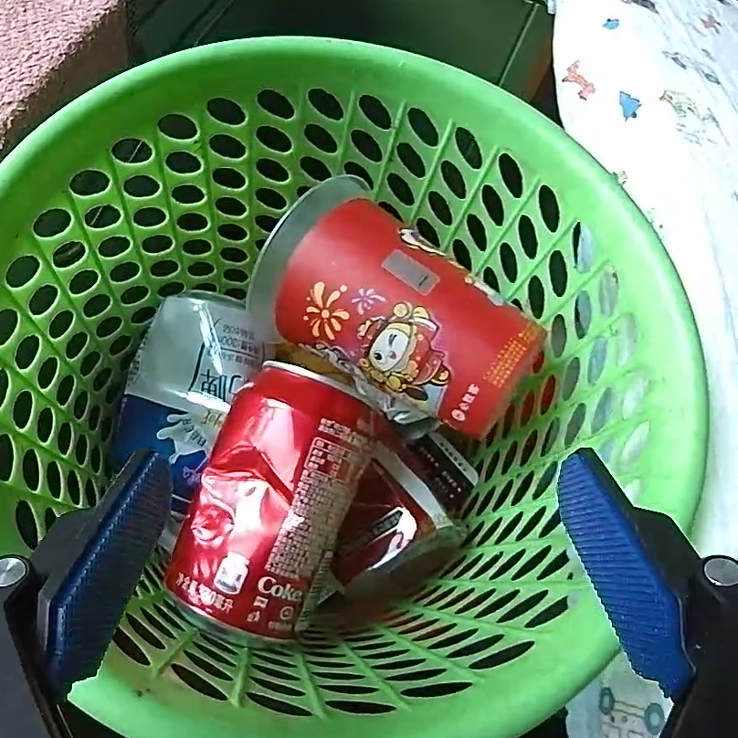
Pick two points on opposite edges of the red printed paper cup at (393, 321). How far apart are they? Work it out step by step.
Actual size ≈ 12.1 cm
Edge pixels: (275, 228), (504, 410)
Size in pixels = sqrt((504 - 275)^2 + (410 - 228)^2) = 293 px
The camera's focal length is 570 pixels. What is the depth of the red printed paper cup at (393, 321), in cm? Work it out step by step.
Depth = focal length * actual size / size in pixels = 570 * 12.1 / 293 = 23.5 cm
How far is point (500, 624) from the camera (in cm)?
17.2
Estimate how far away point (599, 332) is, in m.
0.231
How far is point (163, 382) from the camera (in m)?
0.271
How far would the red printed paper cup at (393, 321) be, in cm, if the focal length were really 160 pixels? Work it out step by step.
Depth = focal length * actual size / size in pixels = 160 * 12.1 / 293 = 6.6 cm
